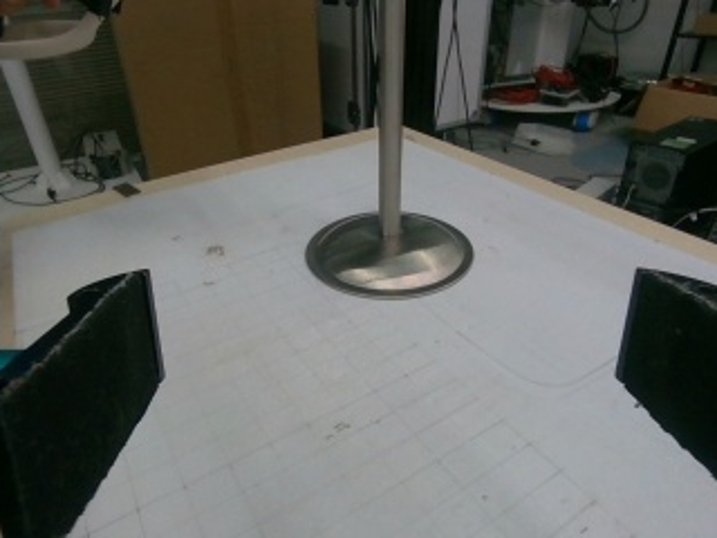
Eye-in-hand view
<question>How far from the camera would you say the point at (113, 175) is in cm? Roughly is fine. Spell it out.</question>
<answer>Two hundred fourteen centimetres</answer>
<question>For the log: distance between the point at (211, 406) and the point at (113, 175) in cm? Roughly is fine. Spell it out.</question>
<answer>Two hundred eighteen centimetres</answer>
<question>For this image, is the point at (547, 375) less than 52 centimetres away from the camera? Write 1 for yes and 0 for no.</question>
<answer>1</answer>
<question>What's the camera's distance to the point at (671, 339) in cm? Roughly is fine. Spell it out.</question>
<answer>Eight centimetres</answer>
<question>From where the camera sits, does the point at (211, 406) lie nearer than the point at (525, 45)? Write 1 for yes and 0 for no.</question>
<answer>1</answer>
<question>Kindly provide the distance between the point at (386, 297) and the point at (525, 45). Give it in cm. Roughly is fine. Spell it out.</question>
<answer>Three hundred ten centimetres</answer>
<question>Which is farther out, the point at (386, 297) or the point at (657, 45)?</question>
<answer>The point at (657, 45)</answer>
